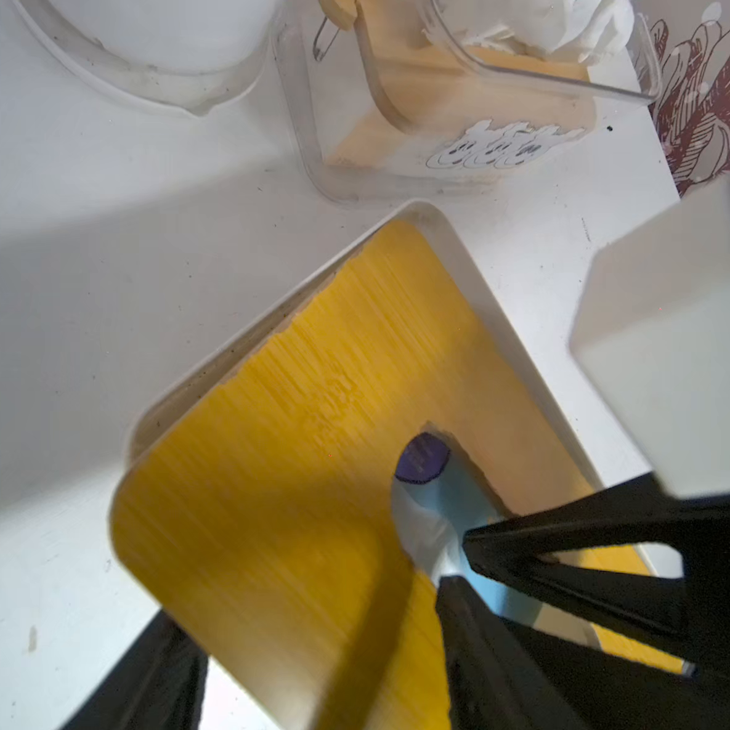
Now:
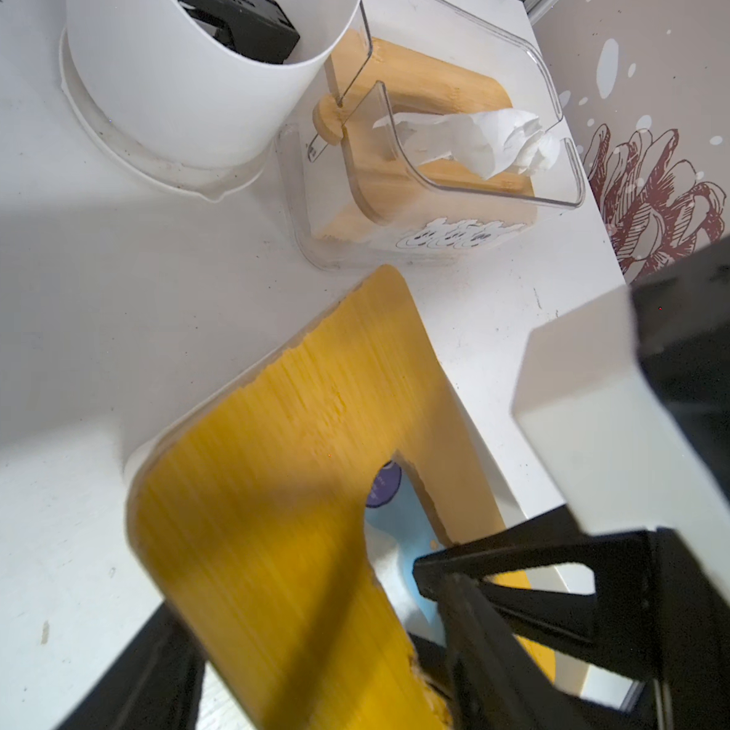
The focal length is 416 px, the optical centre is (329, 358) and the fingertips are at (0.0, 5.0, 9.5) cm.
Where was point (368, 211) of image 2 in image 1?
[392, 116]
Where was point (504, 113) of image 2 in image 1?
out of view
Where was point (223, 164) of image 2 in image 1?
[211, 67]
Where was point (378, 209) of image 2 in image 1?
[405, 111]
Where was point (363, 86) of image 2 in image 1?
out of view
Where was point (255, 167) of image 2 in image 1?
[250, 75]
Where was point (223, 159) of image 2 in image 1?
[211, 58]
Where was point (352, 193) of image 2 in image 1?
[372, 93]
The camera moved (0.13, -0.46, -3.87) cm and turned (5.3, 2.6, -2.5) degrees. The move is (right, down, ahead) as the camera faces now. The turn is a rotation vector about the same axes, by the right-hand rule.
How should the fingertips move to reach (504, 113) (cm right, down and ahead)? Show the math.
In image 1: out of view, so can't triangulate
Depth ≈ 20.2 cm
Right of the camera ≈ 8.6 cm
Down from the camera ≈ -11.2 cm
Offset = (right, down, depth) − fingertips = (8.6, -11.2, 20.2) − (0.0, 5.0, 9.5) = (8.6, -16.2, 10.7) cm
Is that point where the fingertips would close? no
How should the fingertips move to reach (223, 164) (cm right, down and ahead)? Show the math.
In image 1: (211, 67)
Lens distortion: small
Without the rotation = (211, 67) rotated by (-5.3, -2.6, 2.5) degrees = (209, 113)
Shift in y = 113 − 164 = -51 px
Pixels from centre = 113 − 358 = -245 px
Depth = (focal length × move down − pixels from centre × move ahead) ÷ shift = (416 × (-0.46) − (-245) × (-3.87)) ÷ (-51) = (-191.36 − 948.15) ÷ (-51) = -1139.51 ÷ (-51) = 22.3 cm
Right of the camera ≈ -5.7 cm
Down from the camera ≈ -9.8 cm
Offset = (right, down, depth) − fingertips = (-5.7, -9.8, 22.3) − (0.0, 5.0, 9.5) = (-5.7, -14.8, 12.8) cm
Is that point where the fingertips would close? no
